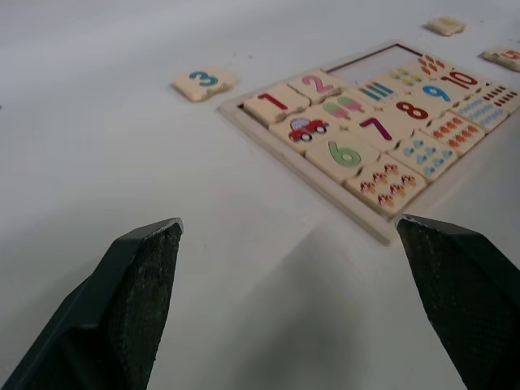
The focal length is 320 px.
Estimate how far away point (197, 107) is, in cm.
19.7
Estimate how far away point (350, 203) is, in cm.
15.2
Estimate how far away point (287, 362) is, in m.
0.104
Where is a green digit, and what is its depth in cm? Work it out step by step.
Position in the image: (338, 154)
Edges: (330, 150), (359, 162)
Span in pixels = √((359 - 330)² + (162 - 150)²) = 31 px
Real span ≈ 1.7 cm
Distance = focal length × real span / span in pixels = 320 × 1.7 / 31 = 17.5 cm
